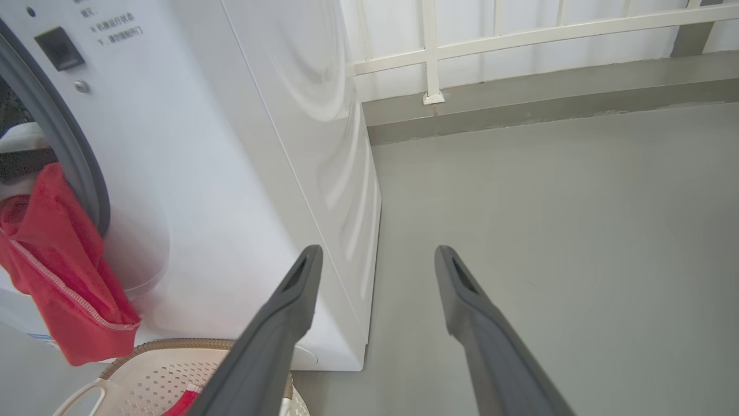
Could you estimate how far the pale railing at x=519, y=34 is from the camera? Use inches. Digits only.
31.9
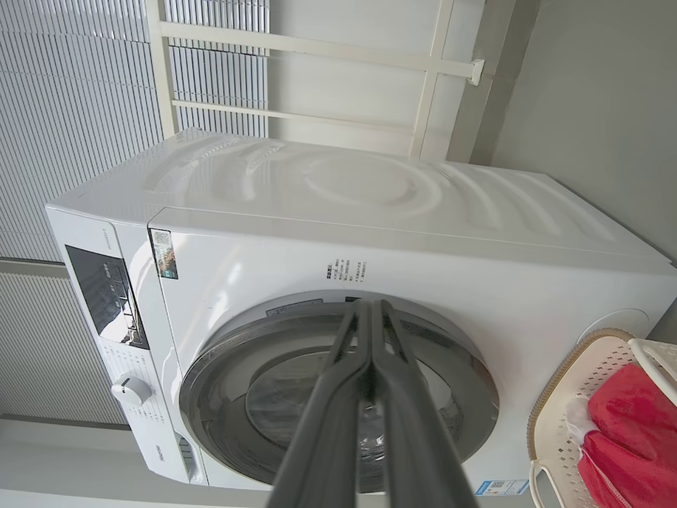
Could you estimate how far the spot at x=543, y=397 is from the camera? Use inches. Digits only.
19.6
